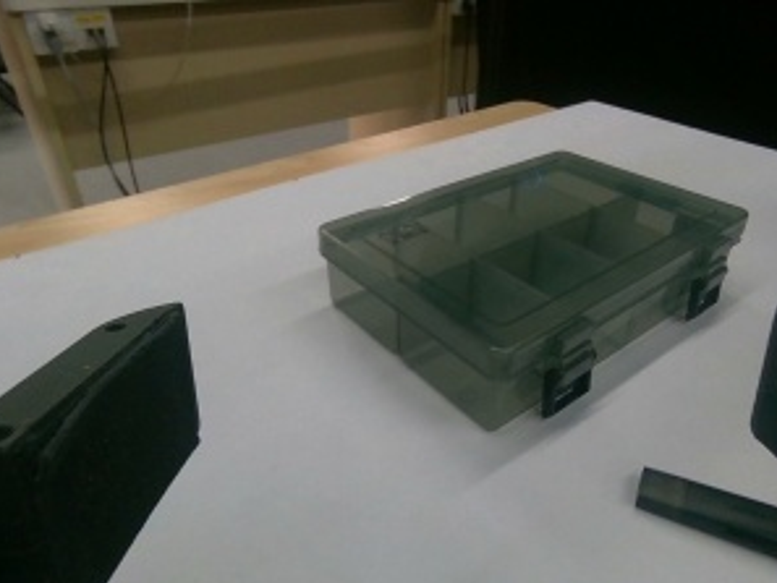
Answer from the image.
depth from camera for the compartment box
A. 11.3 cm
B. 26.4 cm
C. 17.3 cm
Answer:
B.
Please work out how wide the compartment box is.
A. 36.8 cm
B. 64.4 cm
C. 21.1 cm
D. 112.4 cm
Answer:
C.
